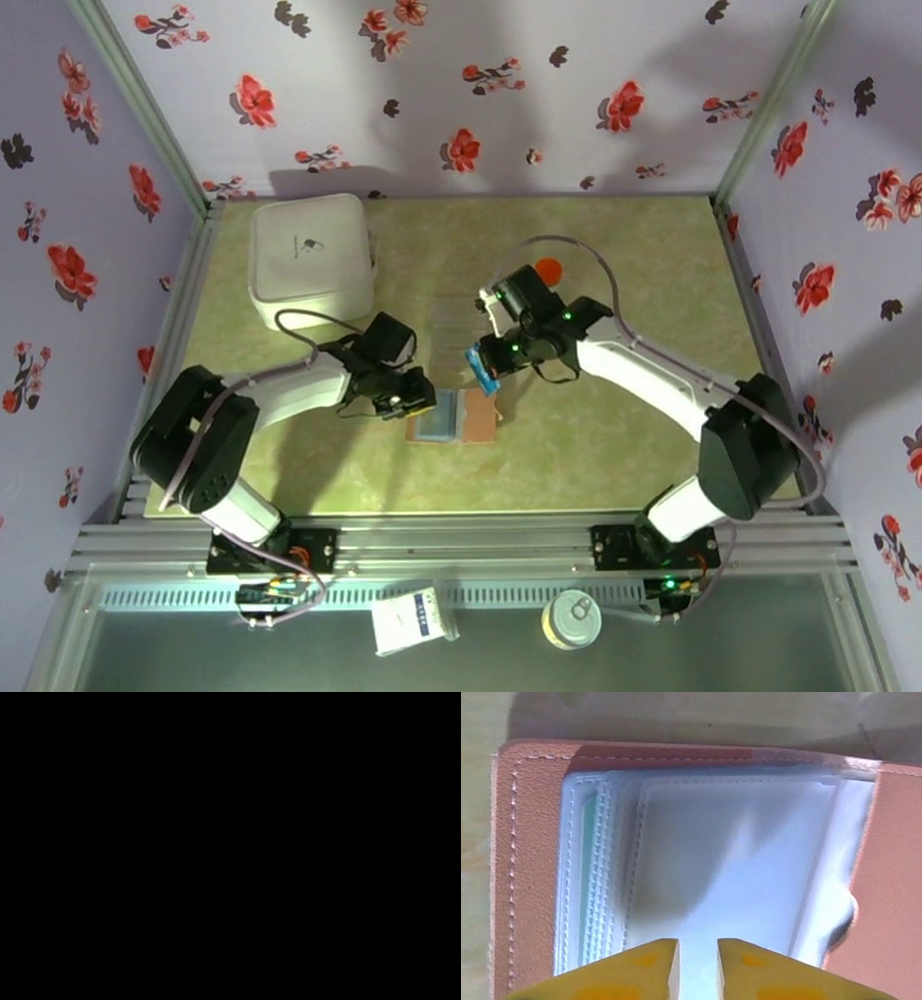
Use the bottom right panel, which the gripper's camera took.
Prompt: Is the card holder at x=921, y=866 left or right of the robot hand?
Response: right

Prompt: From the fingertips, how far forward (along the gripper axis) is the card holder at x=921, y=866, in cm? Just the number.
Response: 4.5

